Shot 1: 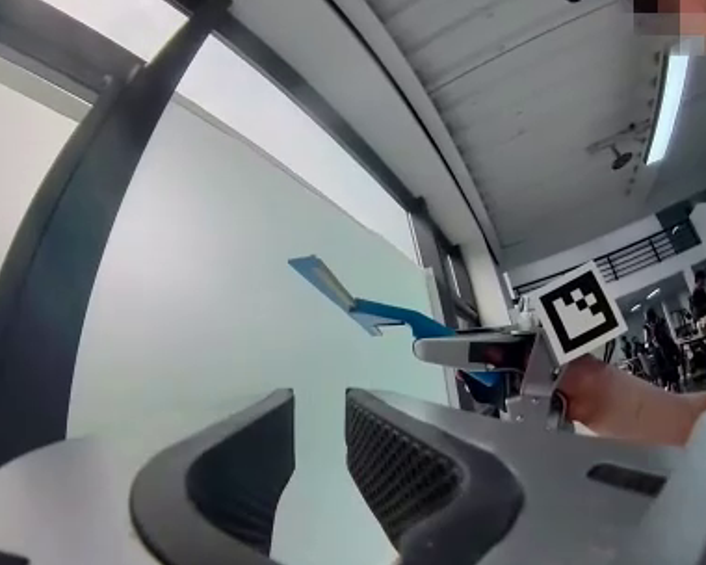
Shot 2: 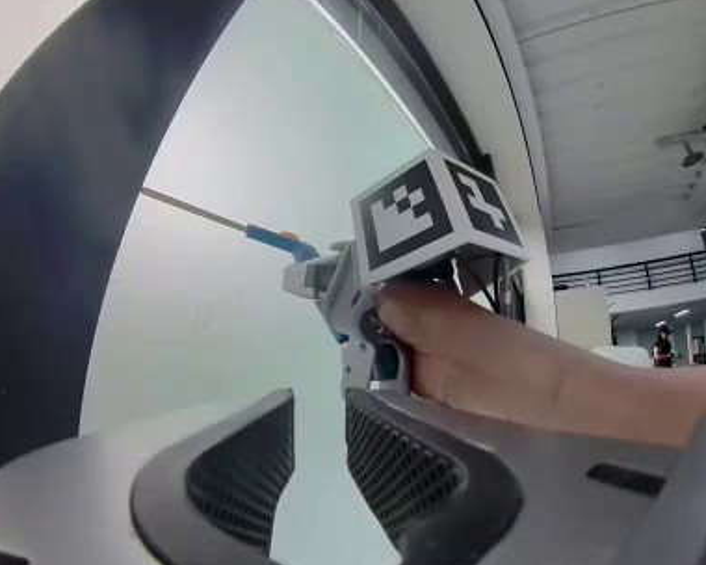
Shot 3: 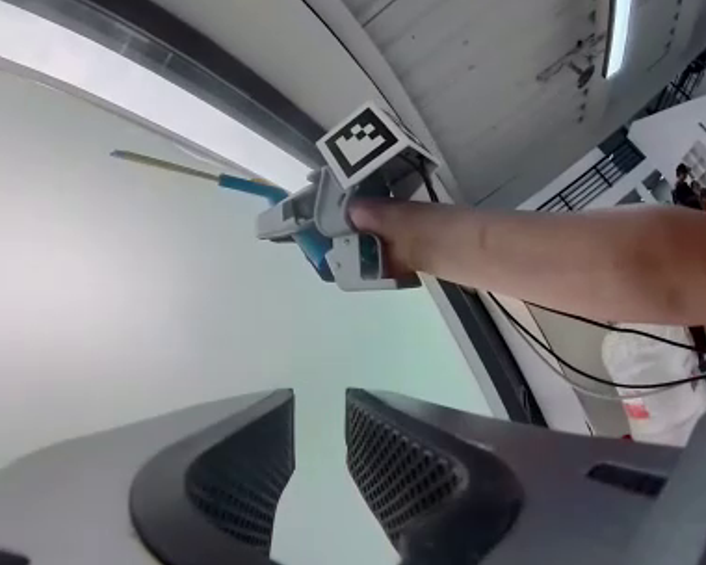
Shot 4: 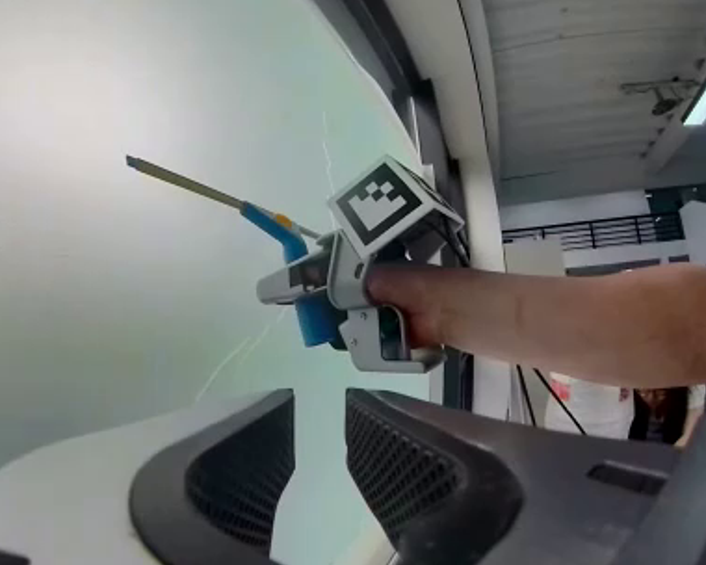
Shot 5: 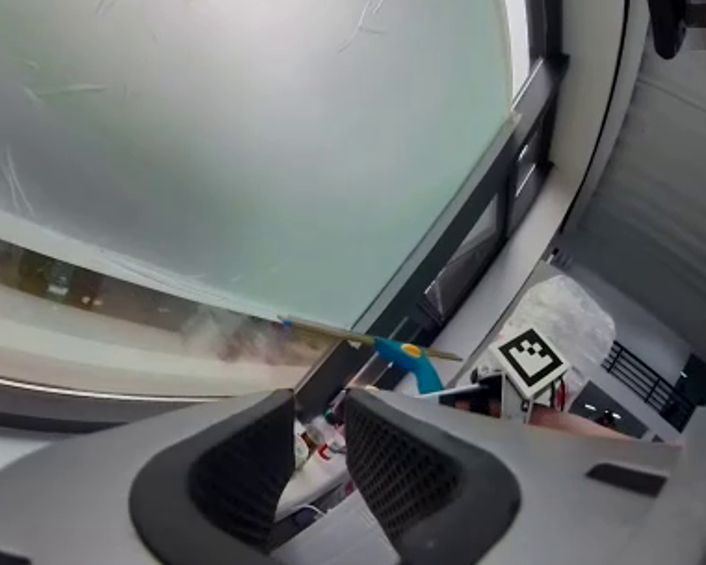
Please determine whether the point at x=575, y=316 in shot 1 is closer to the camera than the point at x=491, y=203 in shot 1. yes
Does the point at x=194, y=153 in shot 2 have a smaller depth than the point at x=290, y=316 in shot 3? yes
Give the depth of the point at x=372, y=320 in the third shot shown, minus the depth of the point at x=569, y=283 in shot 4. 432mm
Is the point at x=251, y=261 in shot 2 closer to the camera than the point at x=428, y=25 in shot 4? yes
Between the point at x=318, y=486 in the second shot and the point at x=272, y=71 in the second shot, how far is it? about 658mm
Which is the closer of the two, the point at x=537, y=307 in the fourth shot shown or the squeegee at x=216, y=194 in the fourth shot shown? the point at x=537, y=307 in the fourth shot shown
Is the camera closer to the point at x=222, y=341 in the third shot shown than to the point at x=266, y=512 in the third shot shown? no
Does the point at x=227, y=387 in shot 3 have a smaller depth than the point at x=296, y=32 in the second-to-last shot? yes
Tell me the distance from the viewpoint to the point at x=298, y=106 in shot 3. about 983mm
